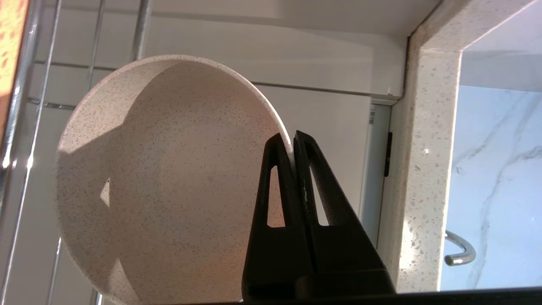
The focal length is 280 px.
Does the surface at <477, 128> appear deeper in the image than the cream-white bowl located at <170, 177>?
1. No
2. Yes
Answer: 2. Yes
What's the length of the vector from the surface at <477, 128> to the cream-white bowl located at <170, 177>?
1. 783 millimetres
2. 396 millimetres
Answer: 1. 783 millimetres
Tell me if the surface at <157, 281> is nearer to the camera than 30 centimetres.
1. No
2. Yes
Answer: 2. Yes
